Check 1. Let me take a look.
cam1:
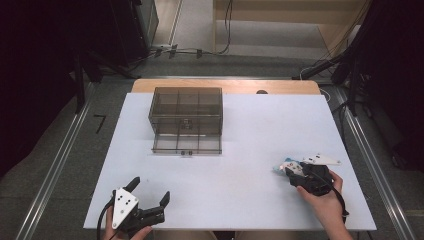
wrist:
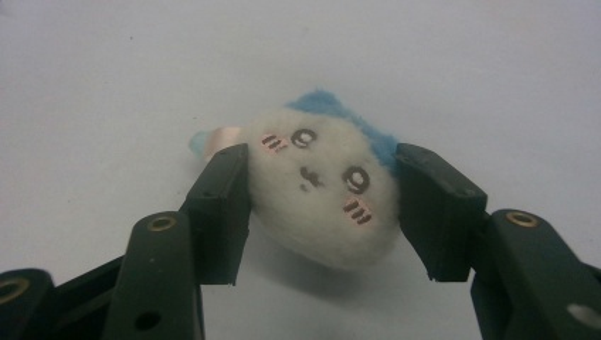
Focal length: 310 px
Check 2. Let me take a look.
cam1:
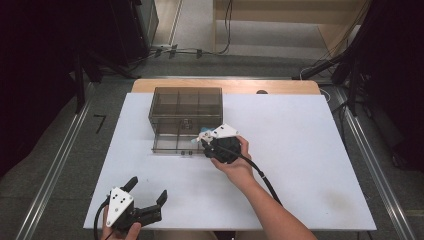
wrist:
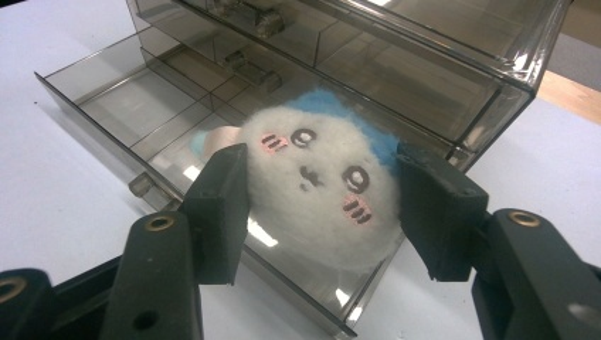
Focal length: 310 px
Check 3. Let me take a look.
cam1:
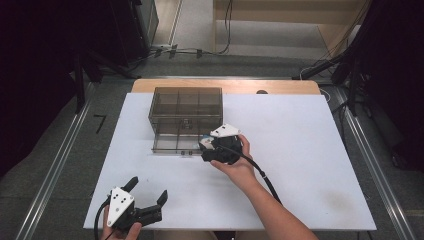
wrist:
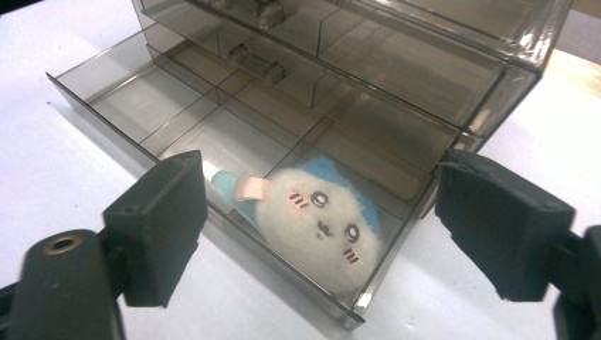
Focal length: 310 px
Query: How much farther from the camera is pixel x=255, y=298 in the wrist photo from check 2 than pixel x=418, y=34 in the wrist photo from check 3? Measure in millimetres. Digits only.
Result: 38
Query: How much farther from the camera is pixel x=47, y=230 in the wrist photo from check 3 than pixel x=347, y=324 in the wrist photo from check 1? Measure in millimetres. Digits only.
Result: 45
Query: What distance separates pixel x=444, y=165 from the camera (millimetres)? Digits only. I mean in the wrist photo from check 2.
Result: 86
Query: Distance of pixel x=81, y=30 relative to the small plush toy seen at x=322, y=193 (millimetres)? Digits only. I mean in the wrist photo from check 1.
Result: 179
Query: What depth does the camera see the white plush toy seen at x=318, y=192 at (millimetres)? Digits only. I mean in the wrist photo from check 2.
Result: 89
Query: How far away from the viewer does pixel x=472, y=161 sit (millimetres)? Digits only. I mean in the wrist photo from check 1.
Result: 148
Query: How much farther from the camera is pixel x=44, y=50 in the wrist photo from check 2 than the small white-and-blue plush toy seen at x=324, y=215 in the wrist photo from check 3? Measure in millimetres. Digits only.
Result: 110
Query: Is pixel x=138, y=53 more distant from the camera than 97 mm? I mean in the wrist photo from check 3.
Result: Yep
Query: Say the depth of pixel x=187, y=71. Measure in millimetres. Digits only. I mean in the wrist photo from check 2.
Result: 237
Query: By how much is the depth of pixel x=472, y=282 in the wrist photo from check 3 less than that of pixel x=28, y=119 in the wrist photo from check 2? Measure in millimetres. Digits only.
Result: 42
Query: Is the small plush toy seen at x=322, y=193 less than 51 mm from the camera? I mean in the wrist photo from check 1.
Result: Nope
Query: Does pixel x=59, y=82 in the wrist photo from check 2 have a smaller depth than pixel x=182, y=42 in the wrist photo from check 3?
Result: Yep
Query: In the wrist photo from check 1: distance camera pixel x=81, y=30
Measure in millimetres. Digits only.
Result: 175
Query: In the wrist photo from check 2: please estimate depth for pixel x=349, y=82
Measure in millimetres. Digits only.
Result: 138
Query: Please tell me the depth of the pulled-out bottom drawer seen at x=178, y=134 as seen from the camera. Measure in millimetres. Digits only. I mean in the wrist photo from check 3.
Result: 204
